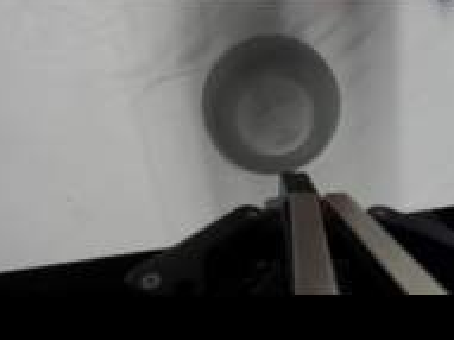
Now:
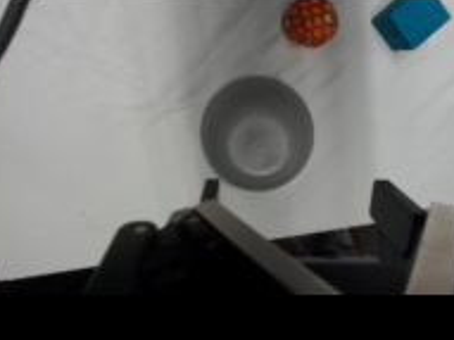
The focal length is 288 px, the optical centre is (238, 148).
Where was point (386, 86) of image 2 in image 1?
[426, 47]
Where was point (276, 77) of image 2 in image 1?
[294, 36]
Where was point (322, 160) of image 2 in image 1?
[345, 137]
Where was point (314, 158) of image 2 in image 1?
[337, 134]
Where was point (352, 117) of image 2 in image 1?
[384, 86]
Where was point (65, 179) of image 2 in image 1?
[46, 160]
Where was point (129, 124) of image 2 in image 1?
[118, 95]
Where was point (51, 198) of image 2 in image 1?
[30, 182]
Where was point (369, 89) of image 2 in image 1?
[406, 50]
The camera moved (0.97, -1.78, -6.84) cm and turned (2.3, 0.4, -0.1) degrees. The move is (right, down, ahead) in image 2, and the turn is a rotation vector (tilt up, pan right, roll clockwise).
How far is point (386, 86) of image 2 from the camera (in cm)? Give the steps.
Same point in image 1: (426, 47)
Lens distortion: small
With the camera's turn undone = (426, 47) rotated by (-2.3, -0.4, 0.1) degrees = (421, 61)
Shift in x = 421 − 386 = 35 px
Pixels from centre = 421 − 238 = 183 px
Depth = (focal length × move right − pixels from centre × move ahead) / shift = (288 × 0.97 − 183 × (-6.84)) / 35 = (279.36 − (-1251.72)) / 35 = 1531.08 / 35 = 43.7 cm
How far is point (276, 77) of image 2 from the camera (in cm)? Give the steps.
Same point in image 1: (294, 36)
Lens distortion: small
With the camera's turn undone = (294, 36) rotated by (-2.3, -0.4, 0.1) degrees = (291, 49)
Shift in y = 49 − 77 = -28 px
Pixels from centre = 49 − 148 = -99 px
Depth = (focal length × move down − pixels from centre × move ahead) / shift = (288 × (-1.78) − (-99) × (-6.84)) / (-28) = (-512.64 − 677.16) / (-28) = -1189.8 / (-28) = 42.5 cm
